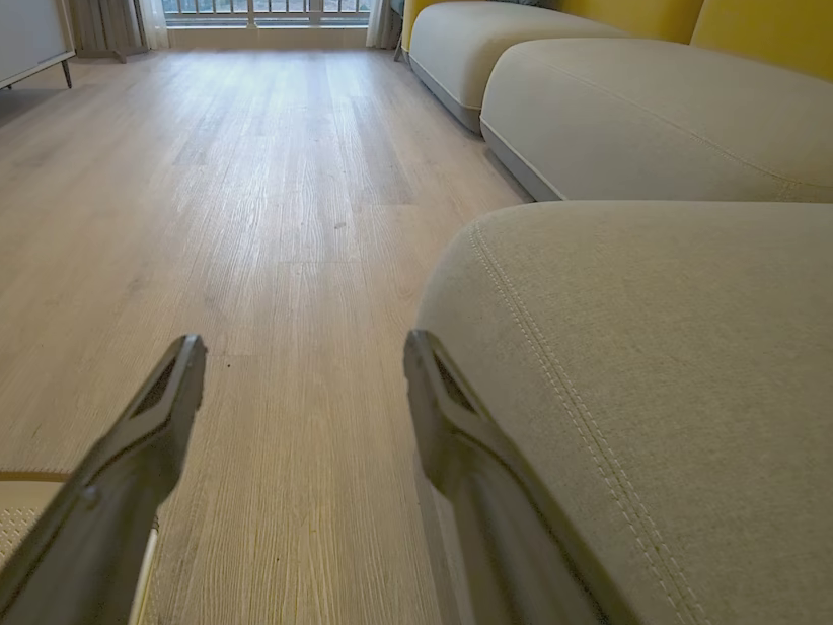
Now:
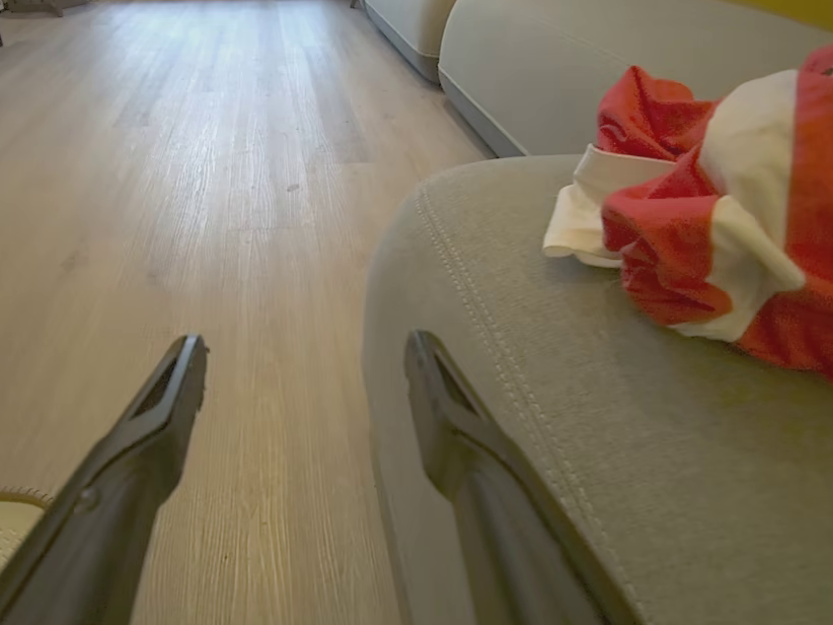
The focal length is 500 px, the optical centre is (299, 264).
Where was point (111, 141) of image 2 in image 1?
[171, 177]
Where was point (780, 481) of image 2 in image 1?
[789, 462]
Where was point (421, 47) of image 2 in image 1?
[463, 99]
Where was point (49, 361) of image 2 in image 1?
[115, 373]
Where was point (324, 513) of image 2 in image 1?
[371, 527]
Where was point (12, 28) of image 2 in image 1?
[80, 72]
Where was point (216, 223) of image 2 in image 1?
[268, 256]
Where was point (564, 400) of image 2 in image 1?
[606, 398]
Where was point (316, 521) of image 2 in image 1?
[363, 533]
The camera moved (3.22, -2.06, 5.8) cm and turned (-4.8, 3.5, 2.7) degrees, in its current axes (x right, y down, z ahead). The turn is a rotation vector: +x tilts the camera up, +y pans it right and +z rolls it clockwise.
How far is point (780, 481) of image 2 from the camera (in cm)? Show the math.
Same point in image 1: (789, 462)
Lens distortion: too large to triangulate
Depth by eye ≈ 17.9 cm
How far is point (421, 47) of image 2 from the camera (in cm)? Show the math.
Same point in image 1: (463, 99)
Lens distortion: small
Without the rotation = (463, 99) rotated by (4.8, -3.5, -2.7) degrees = (425, 48)
Disparity in x = 425 − 421 = 4 px, too small to triangulate
Depth by eye ≈ 165.3 cm
